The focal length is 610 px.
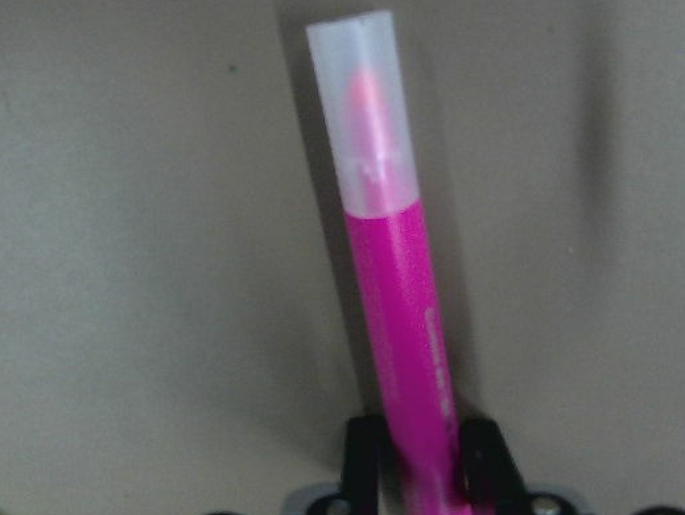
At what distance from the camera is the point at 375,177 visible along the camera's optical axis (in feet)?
0.375

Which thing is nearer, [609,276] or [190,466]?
[609,276]

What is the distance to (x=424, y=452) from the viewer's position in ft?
0.450

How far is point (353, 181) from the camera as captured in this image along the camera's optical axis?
0.380ft

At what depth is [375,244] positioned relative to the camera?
0.392ft

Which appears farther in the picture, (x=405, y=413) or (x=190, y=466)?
(x=190, y=466)

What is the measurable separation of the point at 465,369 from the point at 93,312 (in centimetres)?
8.8

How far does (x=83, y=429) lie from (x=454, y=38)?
13.0 centimetres

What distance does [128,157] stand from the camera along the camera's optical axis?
12.9 centimetres

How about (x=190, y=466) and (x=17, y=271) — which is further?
(x=190, y=466)

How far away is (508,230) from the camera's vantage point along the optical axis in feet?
0.423

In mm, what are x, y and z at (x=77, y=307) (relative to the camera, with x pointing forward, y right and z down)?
(146, -61, 11)

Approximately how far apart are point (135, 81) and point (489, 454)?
10.8 cm

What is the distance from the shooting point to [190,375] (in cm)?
15.1

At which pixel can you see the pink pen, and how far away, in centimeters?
(393, 301), 12.4 centimeters

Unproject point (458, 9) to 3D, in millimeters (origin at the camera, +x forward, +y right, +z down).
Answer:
(111, 21, -46)

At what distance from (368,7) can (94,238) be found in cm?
7.7

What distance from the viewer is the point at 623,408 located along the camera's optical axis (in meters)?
0.146
